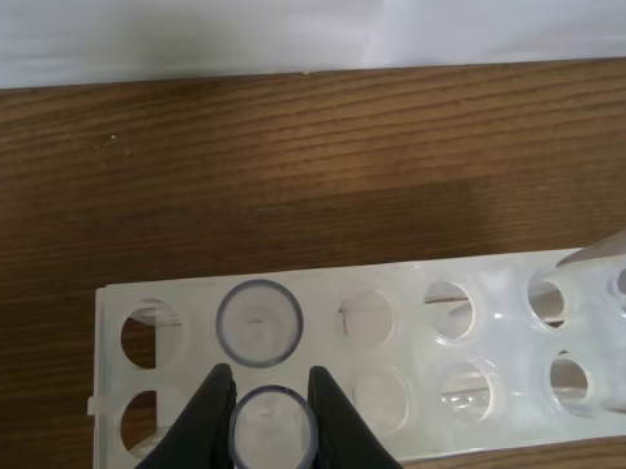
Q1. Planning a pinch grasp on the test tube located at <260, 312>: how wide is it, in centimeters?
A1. Around 2.3 centimeters, I'd say.

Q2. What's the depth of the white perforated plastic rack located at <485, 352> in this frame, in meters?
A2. It's 0.121 meters away.

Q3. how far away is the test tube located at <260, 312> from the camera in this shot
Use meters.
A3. 0.114 meters.

